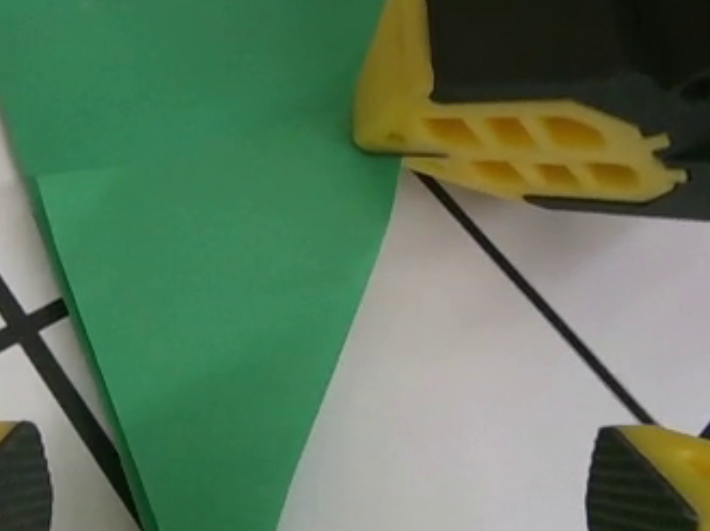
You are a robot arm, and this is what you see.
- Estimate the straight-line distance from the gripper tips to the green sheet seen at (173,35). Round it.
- It's 14 centimetres.
